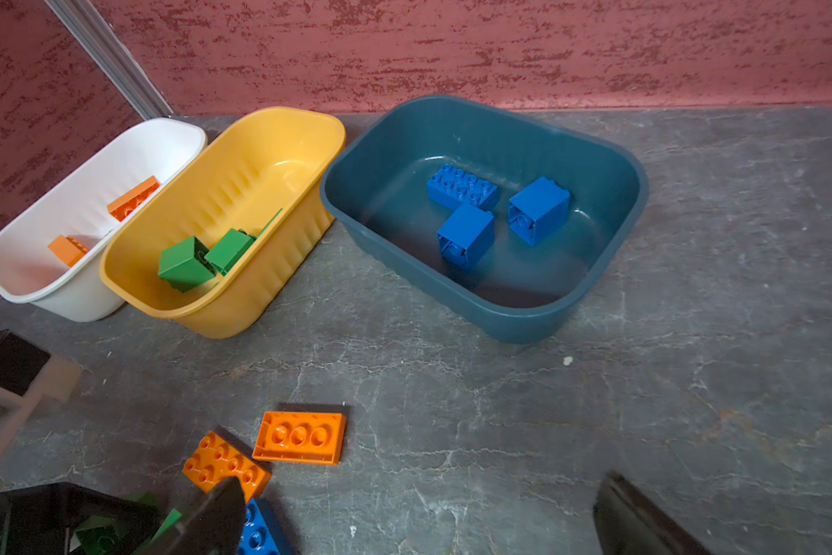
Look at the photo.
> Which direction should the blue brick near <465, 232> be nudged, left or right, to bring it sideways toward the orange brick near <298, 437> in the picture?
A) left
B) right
A
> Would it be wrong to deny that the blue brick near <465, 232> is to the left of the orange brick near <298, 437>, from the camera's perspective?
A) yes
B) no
B
